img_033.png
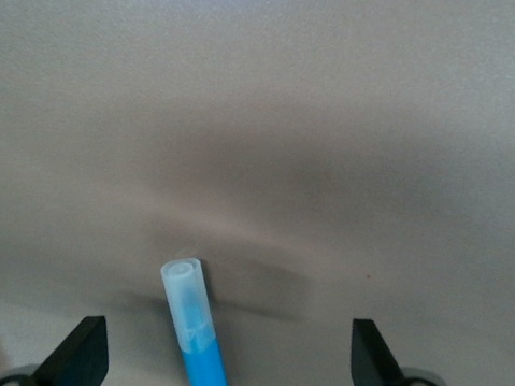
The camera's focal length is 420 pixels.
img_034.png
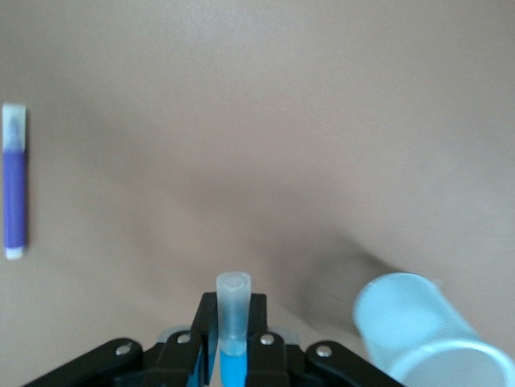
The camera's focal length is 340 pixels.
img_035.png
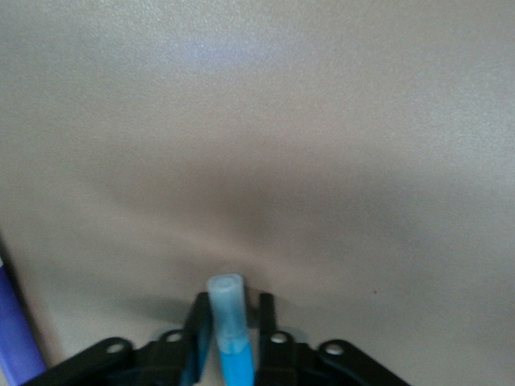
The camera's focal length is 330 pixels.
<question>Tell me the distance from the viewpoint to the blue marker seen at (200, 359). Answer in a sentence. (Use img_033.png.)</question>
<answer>Relative to the camera, the blue marker seen at (200, 359) sits at a depth of 0.171 m.</answer>
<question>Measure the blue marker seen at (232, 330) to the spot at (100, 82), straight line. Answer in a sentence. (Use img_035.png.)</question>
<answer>The Euclidean distance from the blue marker seen at (232, 330) to the spot at (100, 82) measures 0.118 m.</answer>
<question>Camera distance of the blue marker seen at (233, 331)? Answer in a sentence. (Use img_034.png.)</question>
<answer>The blue marker seen at (233, 331) sits 0.148 m from the camera.</answer>
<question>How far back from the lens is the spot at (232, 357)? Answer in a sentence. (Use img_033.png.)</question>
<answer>The camera is separated from the spot at (232, 357) by 0.184 m.</answer>
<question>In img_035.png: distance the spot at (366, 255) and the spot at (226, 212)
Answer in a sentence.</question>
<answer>The real-world distance between the spot at (366, 255) and the spot at (226, 212) is approximately 0.068 m.</answer>
